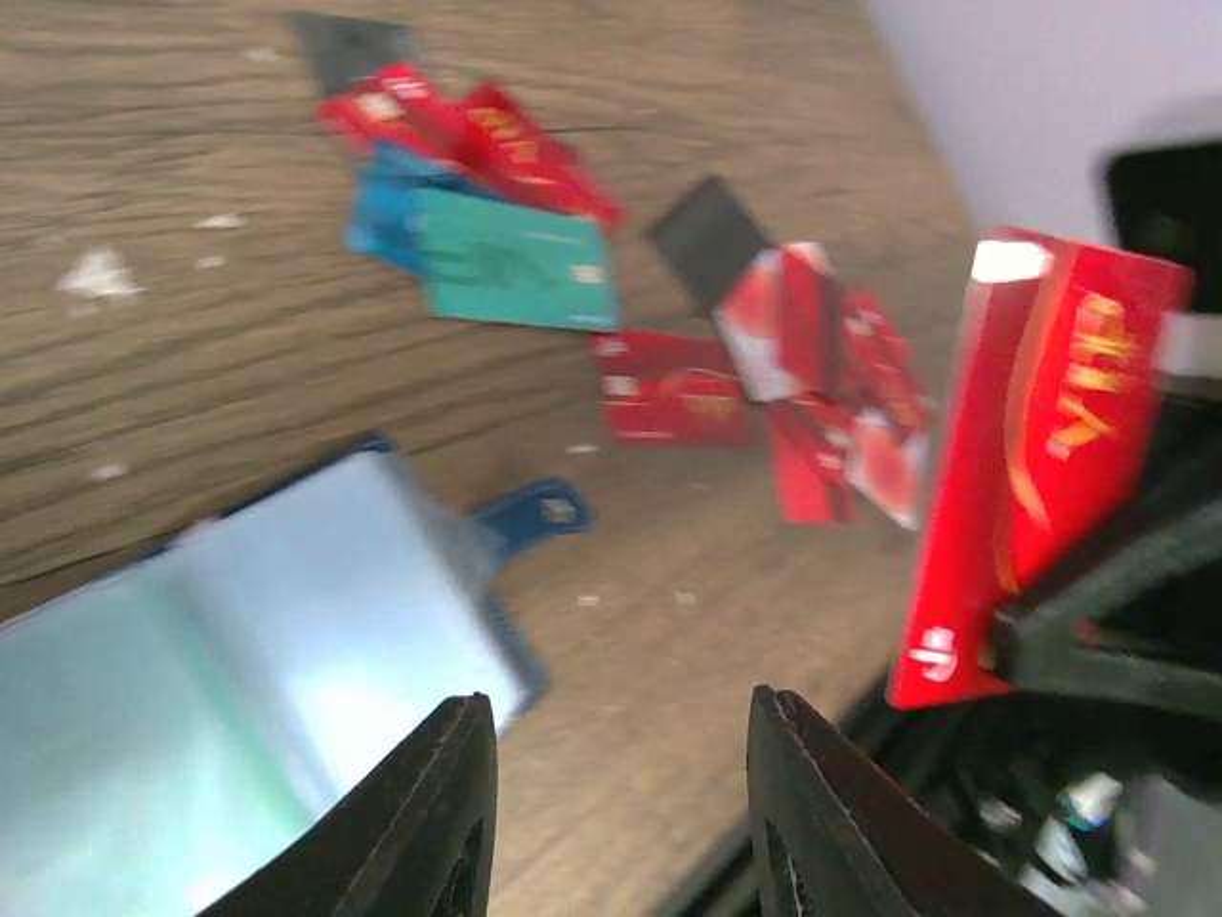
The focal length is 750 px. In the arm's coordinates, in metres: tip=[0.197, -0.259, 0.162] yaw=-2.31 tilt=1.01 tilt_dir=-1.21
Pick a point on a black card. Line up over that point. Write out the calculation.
Black card: pixel (707, 237)
Spot straight below the gripper: (318, 769)
Gap right in the image ≈ 0.158 m
Gap up in the image ≈ 0.260 m
Image right, in the arm's axes = (cos(yaw), sin(yaw)) = (cos(-2.31), sin(-2.31)) = (-0.674, -0.739)
Image up, in the arm's axes = (-sin(yaw), cos(yaw)) = (0.739, -0.674)
Move = gap right · image right + gap up · image up = 0.158 · (-0.674, -0.739) + 0.260 · (0.739, -0.674) = (0.086, -0.292) m
Target = tip + move = (0.197, -0.259) + (0.086, -0.292) = (0.283, -0.551) m
Length of the move = √(0.086² + (-0.292)²) = 0.304 m
Already lined up (within 0.02 m)? 0.304 ≥ 0.02, so no
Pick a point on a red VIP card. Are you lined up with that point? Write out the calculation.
Red VIP card: pixel (673, 390)
Spot straight below the gripper: (318, 769)
Gap right in the image ≈ 0.134 m
Gap up in the image ≈ 0.163 m
Image right, in the arm's axes = (cos(yaw), sin(yaw)) = (cos(-2.31), sin(-2.31)) = (-0.674, -0.739)
Image up, in the arm's axes = (-sin(yaw), cos(yaw)) = (0.739, -0.674)
Move = gap right · image right + gap up · image up = 0.134 · (-0.674, -0.739) + 0.163 · (0.739, -0.674) = (0.030, -0.209) m
Target = tip + move = (0.197, -0.259) + (0.030, -0.209) = (0.227, -0.468) m
Length of the move = √(0.030² + (-0.209)²) = 0.211 m
Lined up (within 0.02 m)? 0.211 ≥ 0.02, so no
